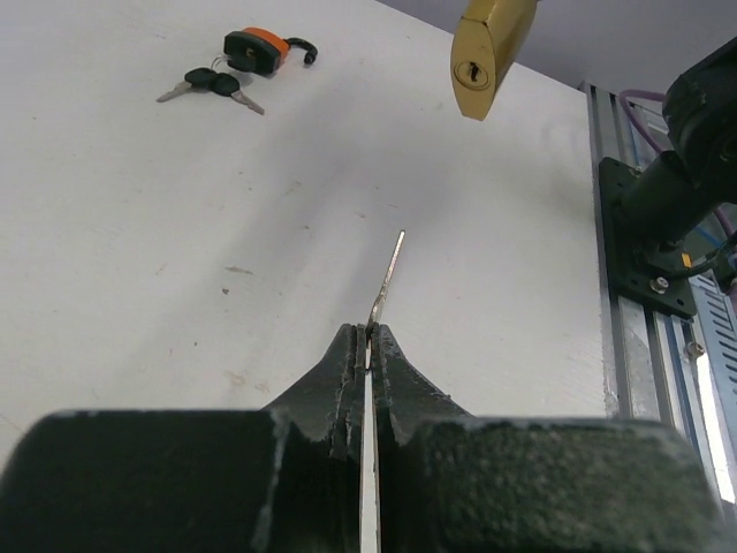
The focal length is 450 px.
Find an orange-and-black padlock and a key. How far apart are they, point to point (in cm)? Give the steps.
Orange-and-black padlock: at (255, 51), depth ≈ 37.9 cm
Key: at (198, 80), depth ≈ 34.8 cm
Gap across the image ≈ 5.3 cm
Depth gap = 37.9 − 34.8 = 3.1 cm
Distance = √(gap across the image² + depth gap²) = √(5.3² + 3.1²) = 6.1 cm
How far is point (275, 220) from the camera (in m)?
0.29
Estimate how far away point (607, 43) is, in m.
0.58
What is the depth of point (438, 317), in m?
0.28
